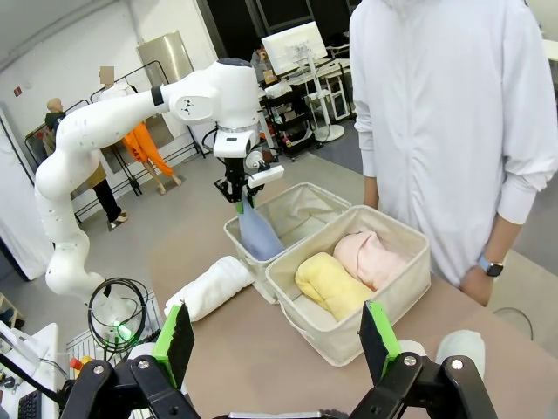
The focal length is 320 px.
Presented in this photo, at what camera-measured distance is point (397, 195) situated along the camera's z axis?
69.8 cm

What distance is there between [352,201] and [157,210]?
218.2 cm

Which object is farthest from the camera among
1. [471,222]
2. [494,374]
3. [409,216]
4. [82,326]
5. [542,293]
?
[82,326]

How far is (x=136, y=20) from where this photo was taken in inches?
137.20

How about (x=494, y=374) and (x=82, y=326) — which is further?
(x=82, y=326)

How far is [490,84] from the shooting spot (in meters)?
0.398

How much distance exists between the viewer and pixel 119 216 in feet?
11.526

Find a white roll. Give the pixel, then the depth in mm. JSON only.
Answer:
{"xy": [210, 289], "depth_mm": 746}

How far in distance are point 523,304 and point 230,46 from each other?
4.475 metres

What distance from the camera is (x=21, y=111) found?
3167 mm

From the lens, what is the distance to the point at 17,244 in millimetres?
2972

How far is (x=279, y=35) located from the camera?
282.7cm

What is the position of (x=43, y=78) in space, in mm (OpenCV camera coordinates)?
(-3229, -1897, 3172)

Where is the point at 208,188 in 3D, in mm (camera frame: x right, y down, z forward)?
(-774, -317, 3431)

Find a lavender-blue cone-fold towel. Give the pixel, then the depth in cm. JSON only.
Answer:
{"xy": [259, 234], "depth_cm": 77.7}

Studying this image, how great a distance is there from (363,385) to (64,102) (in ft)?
15.311

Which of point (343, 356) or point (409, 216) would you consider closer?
point (343, 356)

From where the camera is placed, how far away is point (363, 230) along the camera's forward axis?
0.736 meters

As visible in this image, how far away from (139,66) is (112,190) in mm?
1792
